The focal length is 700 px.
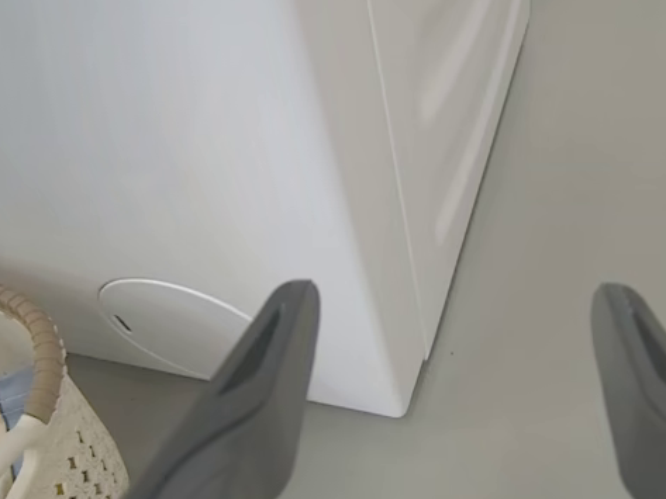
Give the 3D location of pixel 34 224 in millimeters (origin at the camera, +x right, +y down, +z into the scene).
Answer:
(-137, -12, 342)

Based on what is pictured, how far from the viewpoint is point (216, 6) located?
0.20 m

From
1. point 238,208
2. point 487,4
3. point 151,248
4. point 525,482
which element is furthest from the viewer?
point 487,4

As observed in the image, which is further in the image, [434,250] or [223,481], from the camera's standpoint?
[434,250]

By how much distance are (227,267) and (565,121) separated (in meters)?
0.36

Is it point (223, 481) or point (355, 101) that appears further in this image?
point (355, 101)

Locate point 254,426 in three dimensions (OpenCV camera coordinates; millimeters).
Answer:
(-9, 21, 83)

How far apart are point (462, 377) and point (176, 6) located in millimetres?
297

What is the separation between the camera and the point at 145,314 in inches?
15.13

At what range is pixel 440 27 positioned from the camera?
13.37 inches

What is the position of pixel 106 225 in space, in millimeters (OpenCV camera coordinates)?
(-99, -11, 323)

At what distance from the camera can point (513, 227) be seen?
19.72 inches

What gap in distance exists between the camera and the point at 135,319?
1.293ft

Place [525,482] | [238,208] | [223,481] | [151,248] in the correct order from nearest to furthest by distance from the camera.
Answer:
[223,481] < [238,208] < [151,248] < [525,482]

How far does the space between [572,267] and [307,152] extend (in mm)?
290

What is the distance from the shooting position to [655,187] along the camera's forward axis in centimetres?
49.9

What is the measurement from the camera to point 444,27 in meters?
0.34

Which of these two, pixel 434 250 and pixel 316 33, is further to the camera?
pixel 434 250

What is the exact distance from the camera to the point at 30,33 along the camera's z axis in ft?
0.79

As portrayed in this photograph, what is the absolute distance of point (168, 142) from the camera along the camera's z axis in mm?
261

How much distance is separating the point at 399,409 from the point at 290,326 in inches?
12.10

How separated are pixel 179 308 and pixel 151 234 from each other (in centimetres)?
6.1
